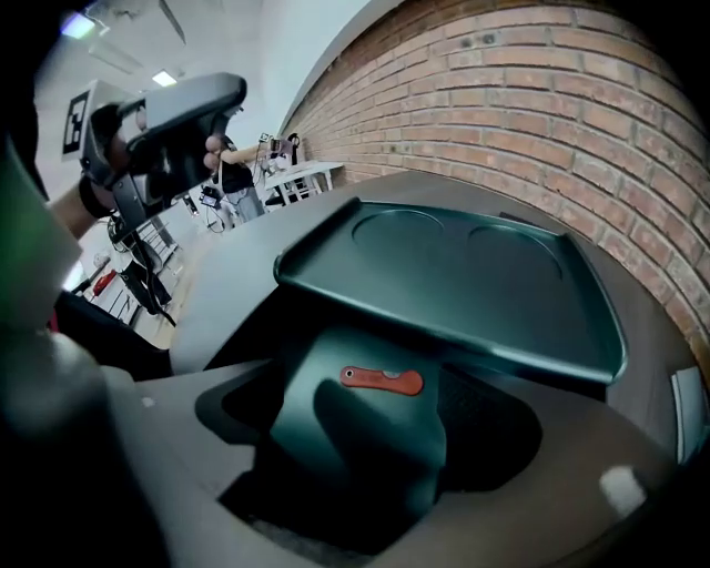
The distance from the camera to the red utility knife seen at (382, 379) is 11 centimetres.
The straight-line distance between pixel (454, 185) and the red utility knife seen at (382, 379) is 53 centimetres.
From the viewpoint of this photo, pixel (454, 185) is 41 centimetres away.
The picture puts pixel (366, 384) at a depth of 11 centimetres.
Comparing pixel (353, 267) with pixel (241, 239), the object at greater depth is pixel (241, 239).
